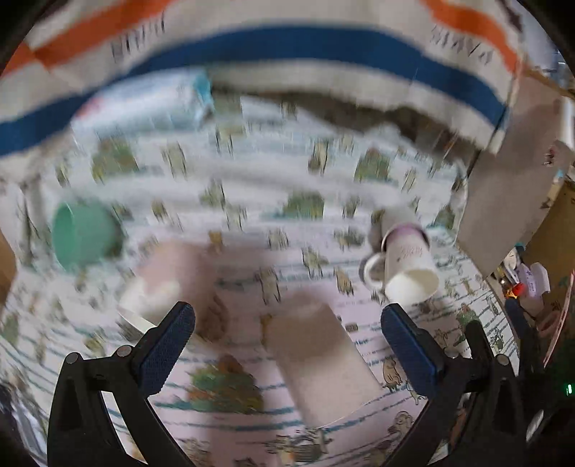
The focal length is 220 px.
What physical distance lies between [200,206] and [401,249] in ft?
0.974

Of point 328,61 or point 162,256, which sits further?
point 328,61

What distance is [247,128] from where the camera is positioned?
258mm

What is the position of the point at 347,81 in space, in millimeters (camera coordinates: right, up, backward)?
(78, 203, -222)

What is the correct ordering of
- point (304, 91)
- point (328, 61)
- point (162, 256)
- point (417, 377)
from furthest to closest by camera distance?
point (304, 91) → point (328, 61) → point (162, 256) → point (417, 377)

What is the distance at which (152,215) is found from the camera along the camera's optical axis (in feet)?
1.007

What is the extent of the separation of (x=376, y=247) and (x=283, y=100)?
30.8 cm

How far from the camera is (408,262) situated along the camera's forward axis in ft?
0.811

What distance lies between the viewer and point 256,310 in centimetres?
25.1

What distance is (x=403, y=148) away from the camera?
33.0 cm

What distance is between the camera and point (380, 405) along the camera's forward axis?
0.586 ft

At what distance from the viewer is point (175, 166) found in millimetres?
259

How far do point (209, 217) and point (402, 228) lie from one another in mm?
301

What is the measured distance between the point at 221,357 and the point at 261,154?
25.2cm

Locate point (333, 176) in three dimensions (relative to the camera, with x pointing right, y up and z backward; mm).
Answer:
(73, 97, -326)

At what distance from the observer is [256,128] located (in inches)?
10.27

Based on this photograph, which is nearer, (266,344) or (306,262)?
(266,344)

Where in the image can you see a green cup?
(85, 234)
